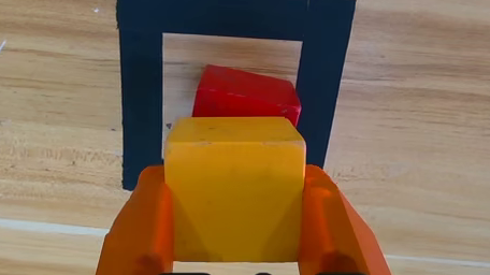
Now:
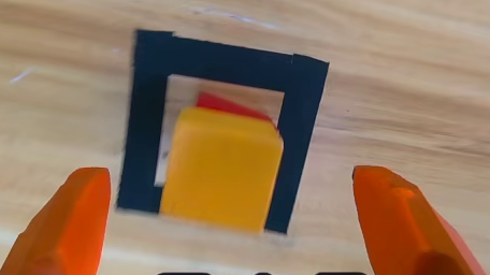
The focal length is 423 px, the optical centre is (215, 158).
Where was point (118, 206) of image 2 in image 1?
[124, 187]
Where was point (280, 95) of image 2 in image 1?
[298, 45]
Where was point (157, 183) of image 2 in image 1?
[164, 158]
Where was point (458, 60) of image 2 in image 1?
out of view
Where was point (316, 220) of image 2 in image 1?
[349, 187]
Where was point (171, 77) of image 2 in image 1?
[166, 36]
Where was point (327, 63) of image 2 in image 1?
[353, 0]
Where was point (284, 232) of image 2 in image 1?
hidden
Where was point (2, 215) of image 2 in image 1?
[6, 203]
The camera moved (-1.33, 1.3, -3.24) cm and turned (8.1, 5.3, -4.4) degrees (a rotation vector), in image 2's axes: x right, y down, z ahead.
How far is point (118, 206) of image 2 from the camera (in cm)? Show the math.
In image 1: (124, 187)
Lens distortion: small
Without the rotation = (124, 187) rotated by (-8.1, -5.3, 4.4) degrees = (75, 241)
Shift in x = 75 - 118 = -43 px
Pixels from centre = 75 - 215 = -140 px
Depth = (focal length * move right - pixels from centre * move ahead) / shift = (423 * (-1.33) - (-140) * (-3.24)) / (-43) = (-562.59 - 453.6) / (-43) = -1016.19 / (-43) = 23.6 cm
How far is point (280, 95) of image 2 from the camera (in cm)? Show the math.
In image 1: (298, 45)
Lens distortion: small
Without the rotation = (298, 45) rotated by (-8.1, -5.3, 4.4) degrees = (262, 113)
Shift in x = 262 - 280 = -18 px
Pixels from centre = 262 - 215 = 47 px
Depth = (focal length * move right - pixels from centre * move ahead) / shift = (423 * (-1.33) - 47 * (-3.24)) / (-18) = (-562.59 - (-152.28)) / (-18) = -410.31 / (-18) = 22.8 cm
